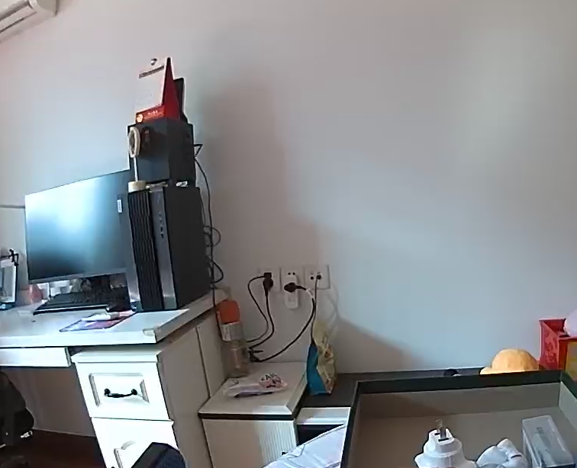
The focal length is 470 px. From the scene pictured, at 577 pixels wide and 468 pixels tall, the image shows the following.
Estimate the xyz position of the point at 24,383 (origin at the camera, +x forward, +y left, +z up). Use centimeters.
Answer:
(200.0, 135.0, -66.2)

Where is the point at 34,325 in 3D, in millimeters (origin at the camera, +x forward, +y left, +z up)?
(1424, 882, -267)

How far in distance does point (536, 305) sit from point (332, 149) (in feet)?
2.860

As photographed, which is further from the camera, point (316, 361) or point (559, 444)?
point (316, 361)

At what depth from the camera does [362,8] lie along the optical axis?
1518 millimetres

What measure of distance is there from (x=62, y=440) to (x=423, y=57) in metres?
2.265

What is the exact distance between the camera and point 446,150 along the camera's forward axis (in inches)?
58.04

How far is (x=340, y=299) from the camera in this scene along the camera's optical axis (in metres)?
1.577

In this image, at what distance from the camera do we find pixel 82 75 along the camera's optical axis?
1.794 m

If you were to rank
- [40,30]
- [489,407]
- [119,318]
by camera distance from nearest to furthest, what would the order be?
[489,407] → [119,318] → [40,30]

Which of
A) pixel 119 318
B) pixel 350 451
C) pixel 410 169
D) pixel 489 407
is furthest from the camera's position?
pixel 410 169

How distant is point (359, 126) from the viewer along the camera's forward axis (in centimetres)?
153.6

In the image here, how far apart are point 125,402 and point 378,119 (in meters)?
1.166

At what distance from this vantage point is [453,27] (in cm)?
145.0

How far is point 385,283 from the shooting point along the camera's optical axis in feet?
5.048

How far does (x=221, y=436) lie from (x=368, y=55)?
4.306 ft

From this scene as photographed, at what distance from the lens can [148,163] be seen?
4.618ft

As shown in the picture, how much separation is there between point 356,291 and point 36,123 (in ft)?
5.176

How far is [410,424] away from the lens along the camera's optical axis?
537mm

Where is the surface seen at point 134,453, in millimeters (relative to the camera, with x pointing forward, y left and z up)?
(1202, 469, -605)

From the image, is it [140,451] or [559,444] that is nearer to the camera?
[559,444]

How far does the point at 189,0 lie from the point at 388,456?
1.753 m

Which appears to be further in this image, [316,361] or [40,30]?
[40,30]
